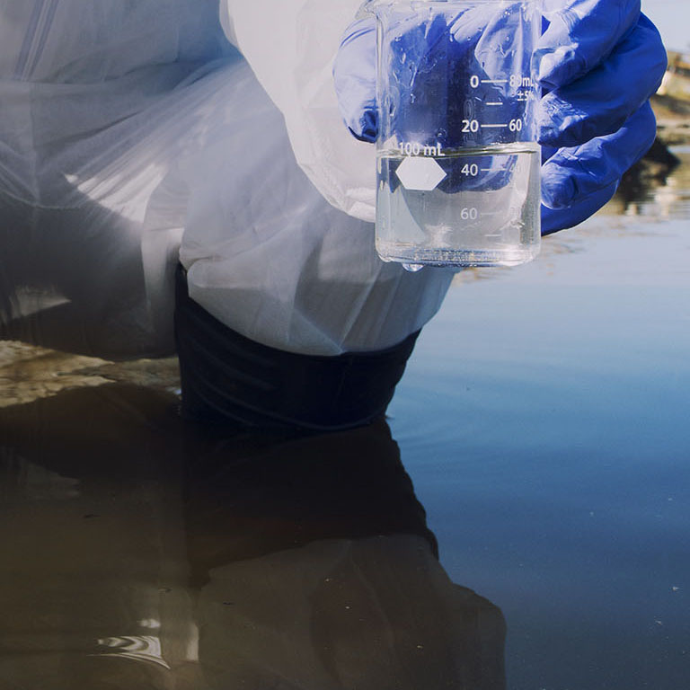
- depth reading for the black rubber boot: 109.9 cm
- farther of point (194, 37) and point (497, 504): Point (194, 37)
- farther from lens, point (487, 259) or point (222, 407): Point (222, 407)
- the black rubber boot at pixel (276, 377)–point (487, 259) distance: 33.7 cm
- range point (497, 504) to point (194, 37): 40.9 cm
